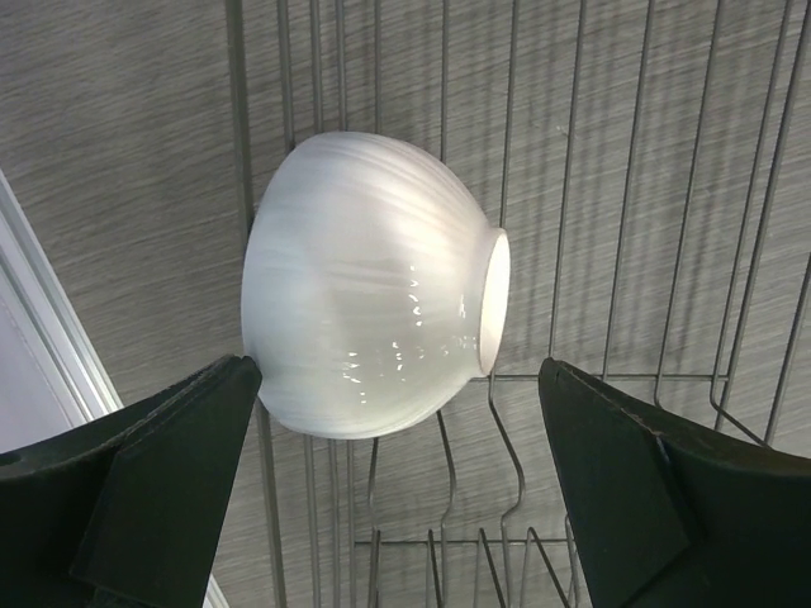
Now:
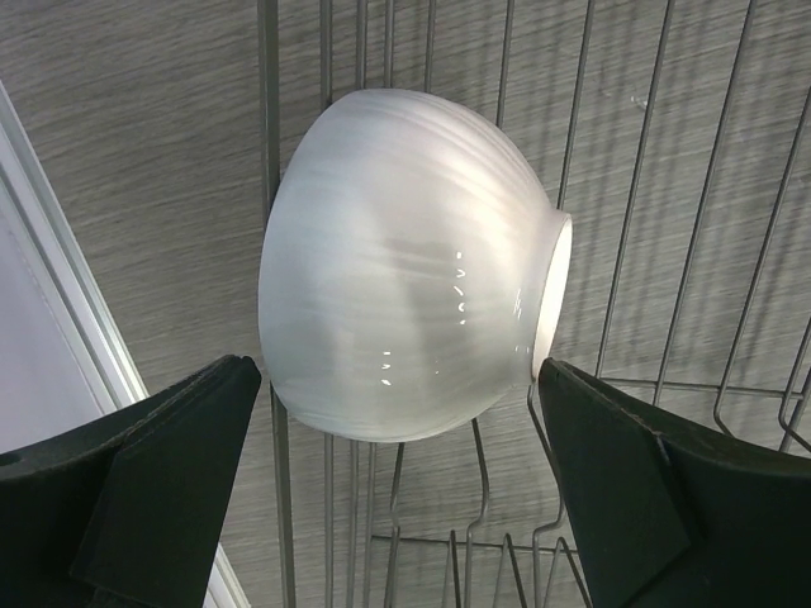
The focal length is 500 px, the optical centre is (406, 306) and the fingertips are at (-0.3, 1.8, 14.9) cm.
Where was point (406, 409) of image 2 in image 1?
[375, 403]
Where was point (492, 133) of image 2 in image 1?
[433, 165]
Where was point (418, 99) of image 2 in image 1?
[369, 140]
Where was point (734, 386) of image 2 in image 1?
[671, 374]
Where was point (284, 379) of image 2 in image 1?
[268, 384]
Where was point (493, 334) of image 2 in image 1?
[444, 333]
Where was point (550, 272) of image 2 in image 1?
[488, 279]
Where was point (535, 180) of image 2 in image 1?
[473, 203]
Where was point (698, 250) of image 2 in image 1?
[627, 255]
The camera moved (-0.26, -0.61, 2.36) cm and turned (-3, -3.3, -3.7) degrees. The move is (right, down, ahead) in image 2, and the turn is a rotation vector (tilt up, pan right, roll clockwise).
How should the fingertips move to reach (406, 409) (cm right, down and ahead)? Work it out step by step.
In image 1: (375, 403)
Lens distortion: small
With the camera's turn undone = (375, 403) rotated by (3, 3.3, 3.7) degrees = (399, 375)
Parallax in y = 375 − 409 = -34 px
Pixels from centre = 375 − 306 = 69 px
Depth = (focal length × move down − pixels from centre × move ahead) ÷ parallax = (500 × (-0.61) − 69 × 2.36) ÷ (-34) = (-305 − 162.84) ÷ (-34) = -467.84 ÷ (-34) = 13.8 cm
Right of the camera = (x − centre x) × depth ÷ focal length = (406 − 406) × 13.8 ÷ 500 = 0.0 cm
Down from the camera = (y − centre y) × depth ÷ focal length = (409 − 306) × 13.8 ÷ 500 = 2.8 cm
From the fingertips = (right, down, depth) − fingertips = (0.0, 2.8, 13.8) − (-0.3, 1.8, 14.9) = (0.3, 1.0, -1.1) cm
Would closing now pinch that exact spot? yes
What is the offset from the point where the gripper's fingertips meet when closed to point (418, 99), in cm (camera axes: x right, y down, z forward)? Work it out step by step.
In image 1: (369, 140)
Lens distortion: small, but there's too little parallax to triangulate reliably
Depth ≈ 13.1 cm
Right of the camera = (x − centre x) × depth ÷ focal length = (418 − 406) × 13.1 ÷ 500 = 0.3 cm
Down from the camera = (y − centre y) × depth ÷ focal length = (99 − 306) × 13.1 ÷ 500 = -5.4 cm
From the fingertips = (right, down, depth) − fingertips = (0.3, -5.4, 13.1) − (-0.3, 1.8, 14.9) = (0.6, -7.2, -1.8) cm
Would closing now pinch that exact spot? no
